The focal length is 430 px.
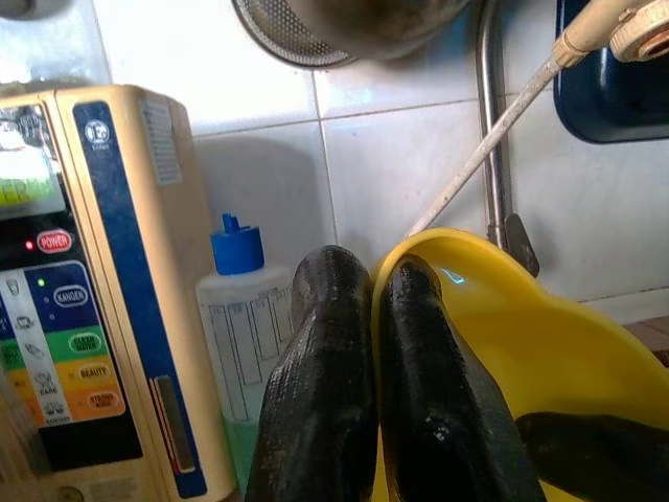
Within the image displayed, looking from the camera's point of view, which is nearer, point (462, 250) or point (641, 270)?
point (462, 250)

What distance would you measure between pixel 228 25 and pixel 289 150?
0.13 meters

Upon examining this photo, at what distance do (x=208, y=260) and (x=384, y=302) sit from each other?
8.58 inches

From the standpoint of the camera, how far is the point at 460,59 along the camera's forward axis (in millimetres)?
421

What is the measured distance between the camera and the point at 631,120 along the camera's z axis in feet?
1.36

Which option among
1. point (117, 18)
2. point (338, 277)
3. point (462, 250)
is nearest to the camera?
point (338, 277)

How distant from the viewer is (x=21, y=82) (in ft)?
1.28

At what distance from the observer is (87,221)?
234mm

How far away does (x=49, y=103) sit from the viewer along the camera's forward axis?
222 mm

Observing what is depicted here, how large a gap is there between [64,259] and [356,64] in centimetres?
31.2

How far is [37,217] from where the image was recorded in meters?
0.23

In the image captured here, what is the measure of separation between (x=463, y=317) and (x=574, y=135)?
40.6 cm

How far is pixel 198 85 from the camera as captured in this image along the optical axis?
0.40 m

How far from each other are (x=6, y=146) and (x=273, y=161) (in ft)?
0.75

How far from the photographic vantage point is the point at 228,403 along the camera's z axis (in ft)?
0.85

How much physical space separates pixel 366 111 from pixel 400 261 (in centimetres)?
35.4

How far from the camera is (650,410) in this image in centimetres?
12.3

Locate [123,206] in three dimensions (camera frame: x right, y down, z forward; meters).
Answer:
(-0.118, -0.025, 0.234)

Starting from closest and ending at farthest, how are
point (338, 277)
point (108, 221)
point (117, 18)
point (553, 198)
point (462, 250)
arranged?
point (338, 277)
point (462, 250)
point (108, 221)
point (117, 18)
point (553, 198)

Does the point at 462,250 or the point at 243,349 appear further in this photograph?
the point at 243,349

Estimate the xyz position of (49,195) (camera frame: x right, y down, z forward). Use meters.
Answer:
(-0.157, -0.031, 0.229)

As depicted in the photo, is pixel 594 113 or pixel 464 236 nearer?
pixel 464 236

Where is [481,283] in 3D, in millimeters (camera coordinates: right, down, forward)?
(41, 9, 119)
